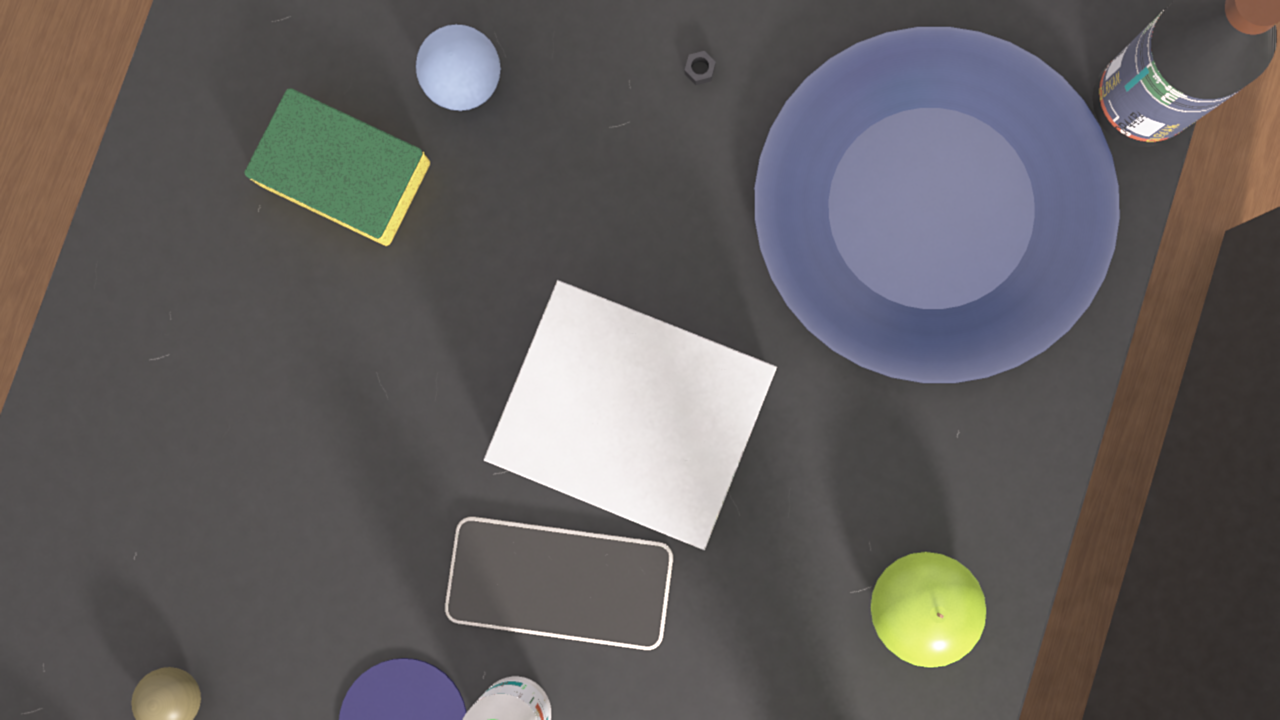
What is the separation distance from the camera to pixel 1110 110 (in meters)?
0.847

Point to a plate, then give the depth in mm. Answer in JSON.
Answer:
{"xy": [936, 204], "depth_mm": 867}

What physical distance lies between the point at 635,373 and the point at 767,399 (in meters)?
0.111

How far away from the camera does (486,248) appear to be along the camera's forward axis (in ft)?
2.884

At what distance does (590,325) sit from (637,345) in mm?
33

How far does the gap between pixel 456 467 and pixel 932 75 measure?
0.423 metres

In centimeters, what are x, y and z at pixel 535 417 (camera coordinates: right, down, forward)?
(-6.6, 3.6, 80.0)

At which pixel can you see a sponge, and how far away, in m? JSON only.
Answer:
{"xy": [338, 166], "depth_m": 0.856}

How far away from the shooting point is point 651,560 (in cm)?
84.7

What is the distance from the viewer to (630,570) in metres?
0.847

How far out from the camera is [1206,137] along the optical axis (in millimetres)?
1663

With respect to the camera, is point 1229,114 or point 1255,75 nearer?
point 1255,75

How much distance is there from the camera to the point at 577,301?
806mm

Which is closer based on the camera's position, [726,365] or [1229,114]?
[726,365]

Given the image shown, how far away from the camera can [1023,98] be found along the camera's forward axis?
0.863m

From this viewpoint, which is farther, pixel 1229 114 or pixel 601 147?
pixel 1229 114

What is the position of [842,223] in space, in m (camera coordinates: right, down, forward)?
(0.139, -0.094, 0.868)

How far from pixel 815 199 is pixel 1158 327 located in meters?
0.954

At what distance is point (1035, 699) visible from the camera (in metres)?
1.604
